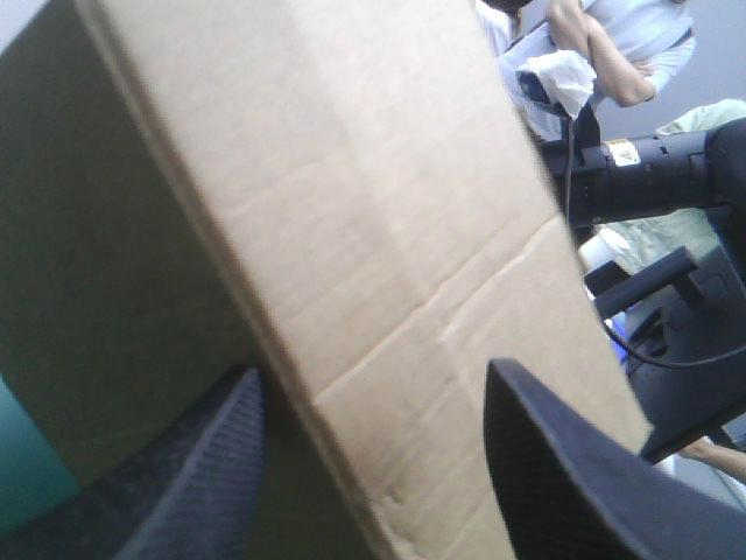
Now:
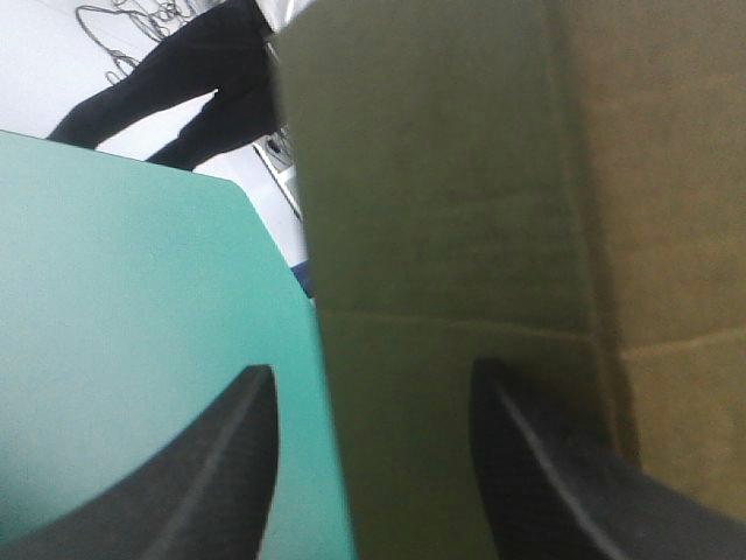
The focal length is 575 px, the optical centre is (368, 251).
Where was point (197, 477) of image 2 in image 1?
on the gripper
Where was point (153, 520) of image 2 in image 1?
on the gripper
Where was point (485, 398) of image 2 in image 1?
on the gripper
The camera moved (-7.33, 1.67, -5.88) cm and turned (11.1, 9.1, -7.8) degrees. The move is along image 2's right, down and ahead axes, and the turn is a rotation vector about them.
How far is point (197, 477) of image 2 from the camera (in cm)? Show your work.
In image 1: it moves with the camera, so can't triangulate
Estimated depth ≈ 7.7 cm
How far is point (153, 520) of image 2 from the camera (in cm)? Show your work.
In image 1: it moves with the camera, so can't triangulate
Estimated depth ≈ 6.6 cm
